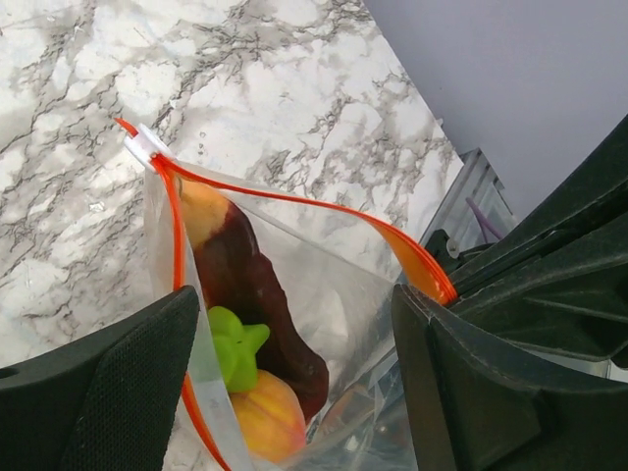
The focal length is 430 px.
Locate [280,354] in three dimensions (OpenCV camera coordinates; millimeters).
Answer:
(-23, 82, 291)

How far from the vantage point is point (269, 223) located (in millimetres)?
424

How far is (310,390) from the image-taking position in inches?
12.40

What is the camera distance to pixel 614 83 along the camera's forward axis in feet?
1.84

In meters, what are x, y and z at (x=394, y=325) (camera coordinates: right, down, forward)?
(0.027, 0.030, 0.144)

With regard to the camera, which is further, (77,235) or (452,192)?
(452,192)

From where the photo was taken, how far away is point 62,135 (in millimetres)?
324

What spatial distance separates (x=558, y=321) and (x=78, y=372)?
16.4 cm

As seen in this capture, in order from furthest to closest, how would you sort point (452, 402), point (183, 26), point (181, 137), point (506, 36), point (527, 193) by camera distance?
point (527, 193)
point (506, 36)
point (183, 26)
point (181, 137)
point (452, 402)

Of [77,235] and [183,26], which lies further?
[183,26]

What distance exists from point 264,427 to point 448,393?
0.21 metres

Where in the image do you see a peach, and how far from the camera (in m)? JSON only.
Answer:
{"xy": [270, 417], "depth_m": 0.273}

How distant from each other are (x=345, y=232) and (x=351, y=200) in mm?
43

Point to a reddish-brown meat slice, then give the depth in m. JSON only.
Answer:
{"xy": [250, 285], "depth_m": 0.260}

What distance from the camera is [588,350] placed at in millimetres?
165

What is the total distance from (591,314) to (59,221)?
1.085ft

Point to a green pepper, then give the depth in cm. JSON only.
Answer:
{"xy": [234, 349], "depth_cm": 24.7}

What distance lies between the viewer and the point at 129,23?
380mm

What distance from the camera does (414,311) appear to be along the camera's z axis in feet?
0.39

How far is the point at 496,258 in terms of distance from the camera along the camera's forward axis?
15.2 cm
